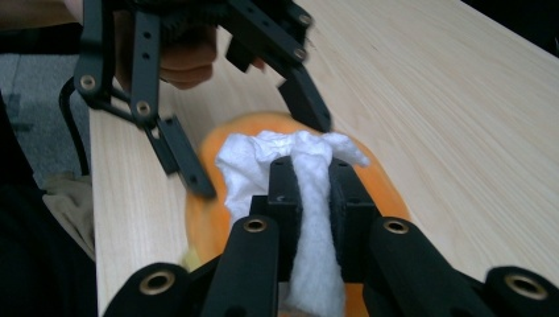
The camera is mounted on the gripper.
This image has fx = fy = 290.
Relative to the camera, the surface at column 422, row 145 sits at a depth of 0.276m.
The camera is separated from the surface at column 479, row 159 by 0.272m.
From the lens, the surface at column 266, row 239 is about 0.062m away.
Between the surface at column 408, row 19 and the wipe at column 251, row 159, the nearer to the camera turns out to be the wipe at column 251, row 159.
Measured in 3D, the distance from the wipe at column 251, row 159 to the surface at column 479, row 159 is 0.269m.
